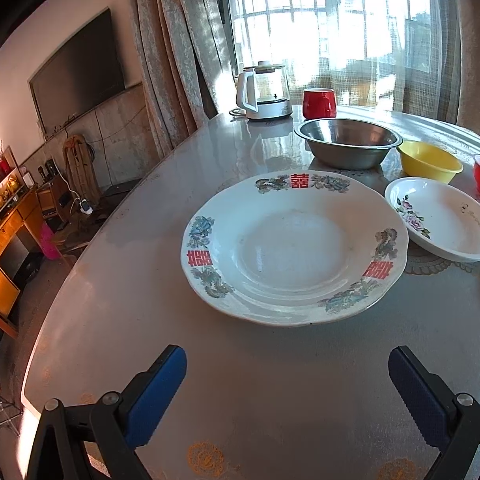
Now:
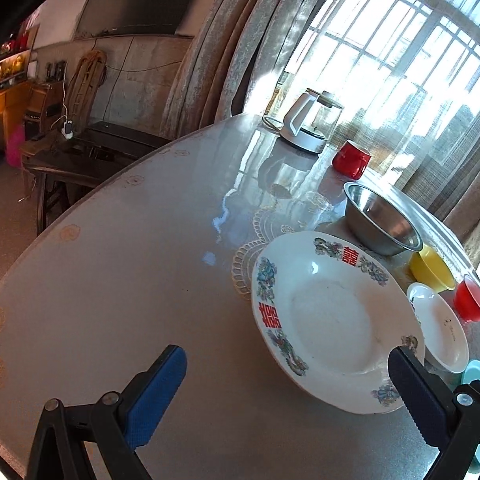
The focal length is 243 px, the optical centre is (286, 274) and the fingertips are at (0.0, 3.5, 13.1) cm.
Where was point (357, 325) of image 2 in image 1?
[323, 241]
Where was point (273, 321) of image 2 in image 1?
[203, 260]
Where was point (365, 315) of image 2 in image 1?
[332, 228]
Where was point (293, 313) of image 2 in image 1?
[241, 253]
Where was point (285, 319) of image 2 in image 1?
[226, 259]
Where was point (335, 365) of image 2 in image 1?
[297, 286]
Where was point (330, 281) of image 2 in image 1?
[285, 211]
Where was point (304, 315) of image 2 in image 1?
[255, 251]
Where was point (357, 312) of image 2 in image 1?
[322, 228]
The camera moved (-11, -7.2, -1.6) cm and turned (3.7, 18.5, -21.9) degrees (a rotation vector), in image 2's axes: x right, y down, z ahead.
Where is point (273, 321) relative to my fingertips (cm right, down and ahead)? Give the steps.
Match in image 1: (203, 260)
Lens distortion: small
With the camera's turn undone = (203, 260) rotated by (-3.7, -18.5, 21.9) degrees = (115, 223)
Disparity in x = 115 − 273 = -158 px
Pixels from centre = 115 − 286 = -171 px
Depth = (focal length × move right − pixels from centre × move ahead) ÷ disparity = (243 × (-11) − (-171) × (-1.6)) ÷ (-158) = (-2673 − 273.6) ÷ (-158) = -2946.6 ÷ (-158) = 18.6 cm
Right of the camera = (x − centre x) × depth ÷ focal length = (273 − 286) × 18.6 ÷ 243 = -1.0 cm
Down from the camera = (y − centre y) × depth ÷ focal length = (321 − 274) × 18.6 ÷ 243 = 3.6 cm
Offset = (right, down, depth) − fingertips = (-1.0, 3.6, 18.6) − (0.0, 3.5, 13.1) = (-1.0, 0.1, 5.5) cm
If I closed now, would that point be between the fingertips? no
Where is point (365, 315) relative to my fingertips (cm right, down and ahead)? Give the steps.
Match in image 1: (332, 228)
Lens distortion: small
With the camera's turn undone = (332, 228) rotated by (-3.7, -18.5, 21.9) degrees = (265, 250)
Disparity in x = 265 − 365 = -100 px
Pixels from centre = 265 − 286 = -21 px
Depth = (focal length × move right − pixels from centre × move ahead) ÷ disparity = (243 × (-11) − (-21) × (-1.6)) ÷ (-100) = (-2673 − 33.6) ÷ (-100) = -2706.6 ÷ (-100) = 27.1 cm
Right of the camera ≈ 9.2 cm
Down from the camera ≈ 4.8 cm
Offset = (right, down, depth) − fingertips = (9.2, 4.8, 27.1) − (0.0, 3.5, 13.1) = (9.2, 1.3, 14.0) cm
If I closed now, would that point be between the fingertips? no
